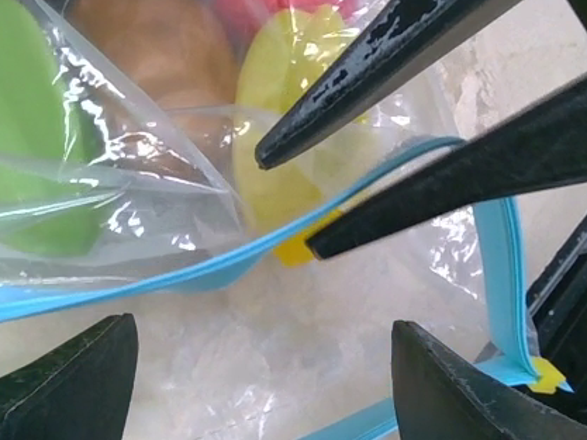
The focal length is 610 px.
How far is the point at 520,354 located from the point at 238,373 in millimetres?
124

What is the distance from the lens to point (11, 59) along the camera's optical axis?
0.602ft

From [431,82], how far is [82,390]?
0.294 meters

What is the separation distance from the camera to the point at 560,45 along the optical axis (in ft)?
1.397

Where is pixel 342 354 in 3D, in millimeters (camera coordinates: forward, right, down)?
(286, 23, 64)

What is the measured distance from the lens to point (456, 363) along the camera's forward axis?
4.36 inches

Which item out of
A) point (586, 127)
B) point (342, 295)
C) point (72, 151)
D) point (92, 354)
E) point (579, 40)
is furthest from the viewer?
point (579, 40)

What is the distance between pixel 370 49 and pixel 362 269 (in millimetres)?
206

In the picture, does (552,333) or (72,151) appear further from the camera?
(552,333)

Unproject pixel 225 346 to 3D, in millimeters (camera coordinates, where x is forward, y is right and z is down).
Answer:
(260, -29, 55)

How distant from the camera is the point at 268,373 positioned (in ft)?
0.874

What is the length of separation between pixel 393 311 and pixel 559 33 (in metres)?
0.255

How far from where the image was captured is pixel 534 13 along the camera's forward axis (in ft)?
1.377

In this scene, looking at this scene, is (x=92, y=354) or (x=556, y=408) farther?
(x=556, y=408)

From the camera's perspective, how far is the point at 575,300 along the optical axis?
0.364 m

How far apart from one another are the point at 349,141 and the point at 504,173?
0.120m

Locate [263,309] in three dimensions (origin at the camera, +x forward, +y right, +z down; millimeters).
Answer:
(273, -13, 41)

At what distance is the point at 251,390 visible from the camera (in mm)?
261

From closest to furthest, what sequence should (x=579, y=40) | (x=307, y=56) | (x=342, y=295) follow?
(x=307, y=56)
(x=342, y=295)
(x=579, y=40)

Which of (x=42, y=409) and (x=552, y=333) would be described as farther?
(x=552, y=333)

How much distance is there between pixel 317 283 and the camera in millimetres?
289

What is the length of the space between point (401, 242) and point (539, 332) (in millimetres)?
103

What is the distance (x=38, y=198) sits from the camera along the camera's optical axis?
19.0 centimetres
